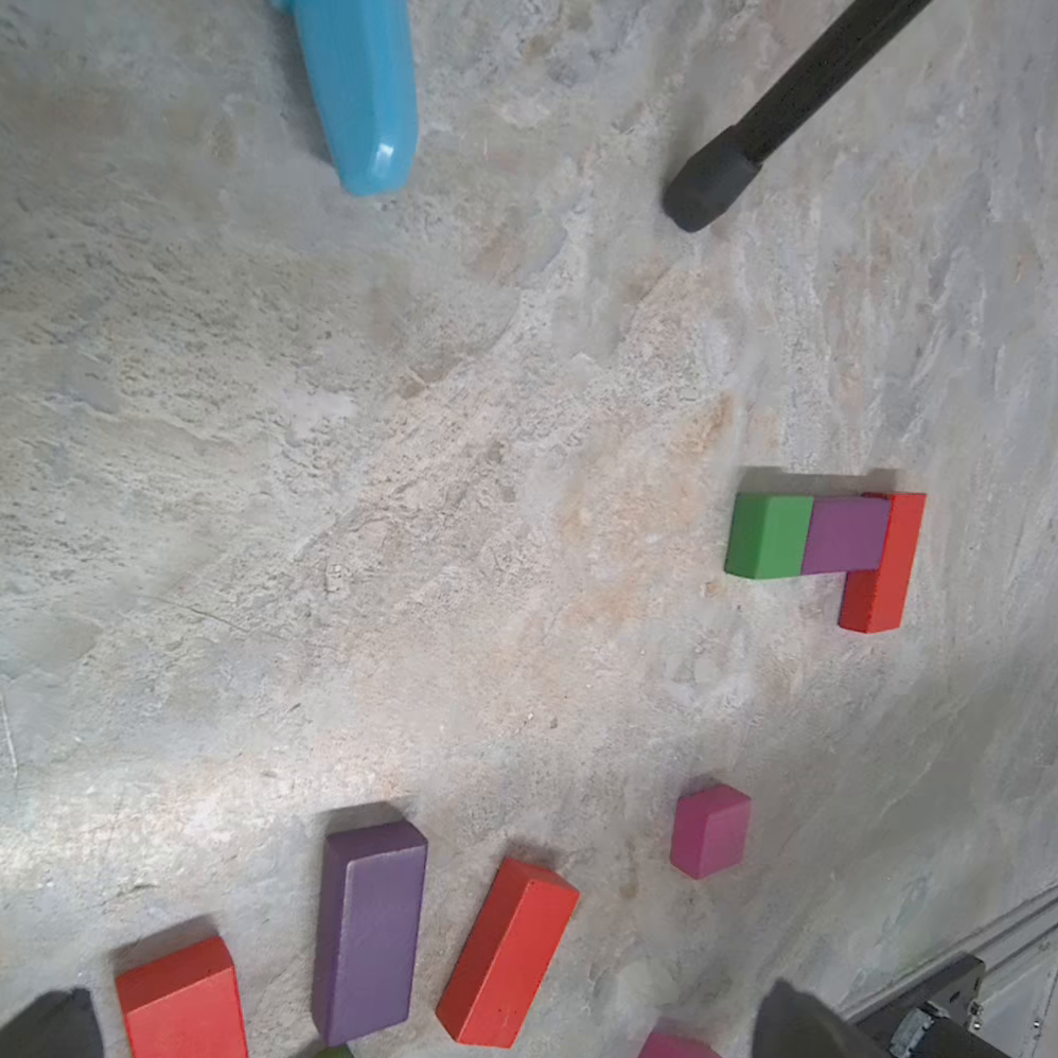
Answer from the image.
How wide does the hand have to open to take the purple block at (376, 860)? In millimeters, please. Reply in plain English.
A gripper closing on the purple block at (376, 860) needs an opening of about 31 millimeters.
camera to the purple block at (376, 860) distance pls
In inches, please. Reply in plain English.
From where the picture was taken, the purple block at (376, 860) is about 8.1 inches away.
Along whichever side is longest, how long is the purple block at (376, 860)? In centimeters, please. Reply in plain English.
Measured end to end, the purple block at (376, 860) is approximately 6.2 centimeters.
